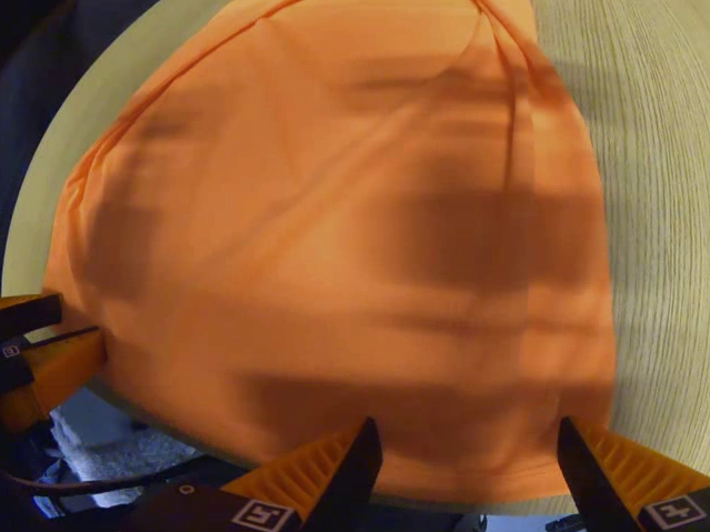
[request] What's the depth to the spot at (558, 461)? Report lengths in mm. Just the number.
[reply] 110
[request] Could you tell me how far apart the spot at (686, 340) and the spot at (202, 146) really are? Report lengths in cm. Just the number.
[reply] 27.8
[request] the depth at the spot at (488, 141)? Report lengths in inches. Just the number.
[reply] 5.7
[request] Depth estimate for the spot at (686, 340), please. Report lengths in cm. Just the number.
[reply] 10.1
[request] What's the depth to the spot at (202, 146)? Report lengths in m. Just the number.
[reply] 0.190
